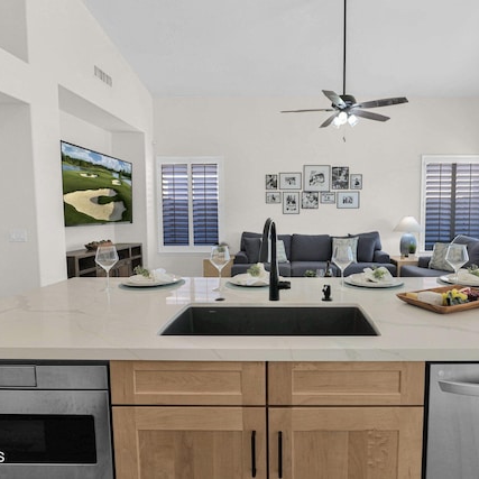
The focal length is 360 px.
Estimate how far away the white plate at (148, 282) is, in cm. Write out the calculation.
Edges: (122, 282), (181, 282)
True span ~ 27.0 cm
Apparent span = 181 - 122 = 59 px
Depth = focal length * true span / apparent span = 360 * 27.0 / 59 = 164.7 cm
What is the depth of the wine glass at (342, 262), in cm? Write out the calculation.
Edges: (346, 241), (340, 285)
True span ~ 18.7 cm
Apparent span = sqrt((346 - 340)**2 + (285 - 241)**2) = 44 px
Depth = focal length * true span / apparent span = 360 * 18.7 / 44 = 153.0 cm
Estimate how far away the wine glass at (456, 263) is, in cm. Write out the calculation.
Edges: (464, 244), (454, 279)
True span ~ 16.0 cm
Apparent span = sqrt((464 - 454)**2 + (279 - 244)**2) = 36 px
Depth = focal length * true span / apparent span = 360 * 16.0 / 36 = 160.0 cm
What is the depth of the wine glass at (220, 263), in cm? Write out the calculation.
Edges: (216, 245), (224, 299)
True span ~ 25.1 cm
Apparent span = sqrt((224 - 216)**2 + (299 - 245)**2) = 55 px
Depth = focal length * true span / apparent span = 360 * 25.1 / 55 = 164.3 cm
